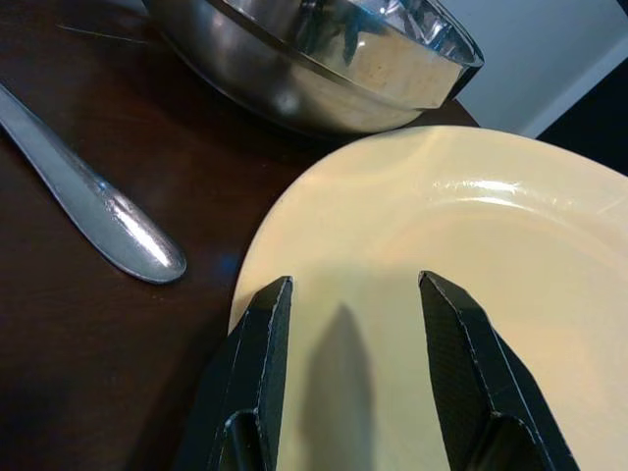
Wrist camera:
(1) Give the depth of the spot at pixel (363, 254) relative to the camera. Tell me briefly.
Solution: Depth: 0.14 m.
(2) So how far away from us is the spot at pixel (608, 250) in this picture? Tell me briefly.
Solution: Close to 0.18 m.
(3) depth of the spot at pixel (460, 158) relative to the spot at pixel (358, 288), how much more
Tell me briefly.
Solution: Looks like 0.05 m.
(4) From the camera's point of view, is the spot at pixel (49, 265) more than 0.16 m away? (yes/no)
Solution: no
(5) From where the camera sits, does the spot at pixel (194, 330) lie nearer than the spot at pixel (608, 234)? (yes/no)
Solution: yes
